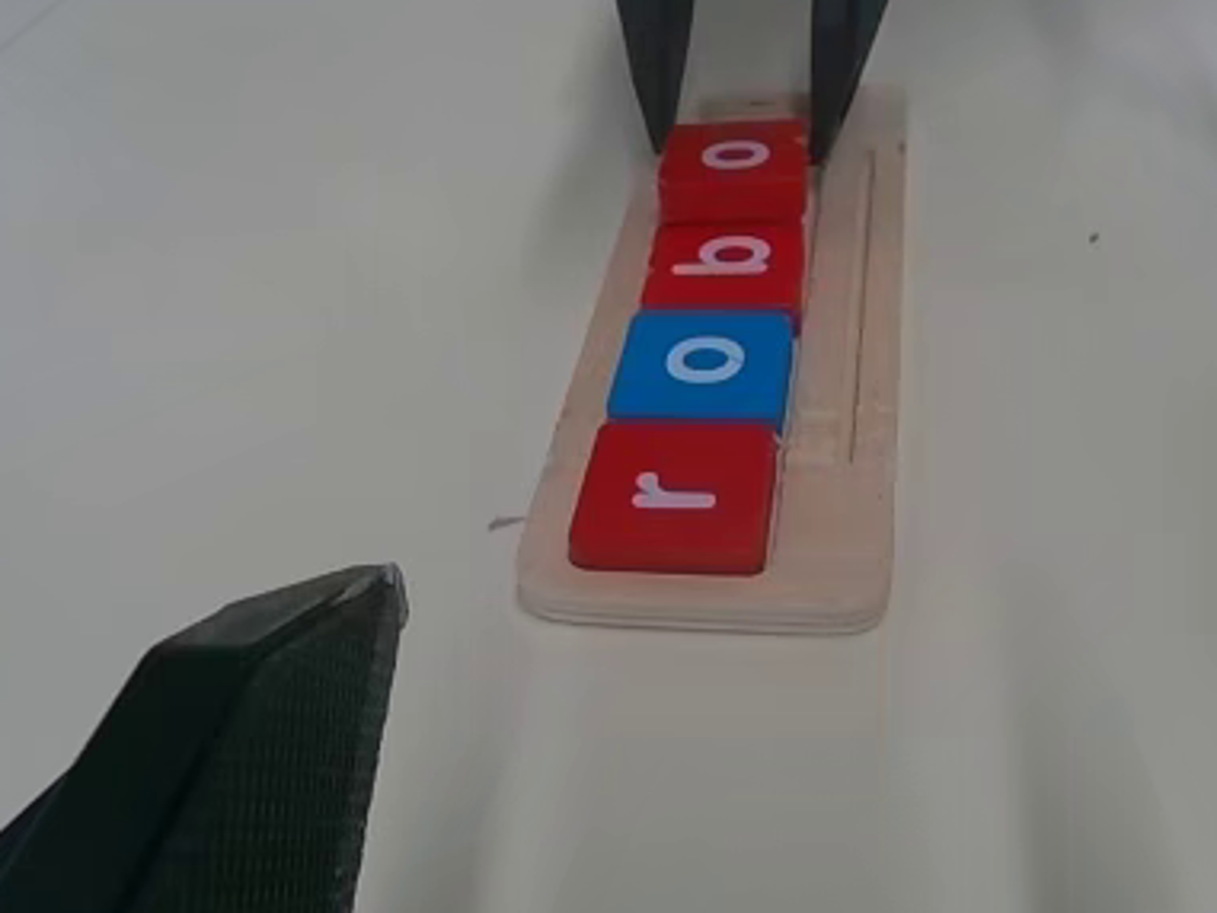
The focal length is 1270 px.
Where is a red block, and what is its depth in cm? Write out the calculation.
Pixel: (678, 496)
Edges: (580, 495), (775, 501)
Size in the image = sqrt((775 - 580)^2 + (501 - 495)^2) = 195 px
Real size ≈ 3.2 cm
Depth = focal length * real size / size in the image = 1270 * 3.2 / 195 = 20.8 cm
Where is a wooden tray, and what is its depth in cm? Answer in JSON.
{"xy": [828, 576], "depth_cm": 19.5}
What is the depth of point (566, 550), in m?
0.205
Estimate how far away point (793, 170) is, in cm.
27.1
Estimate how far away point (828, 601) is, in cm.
19.2
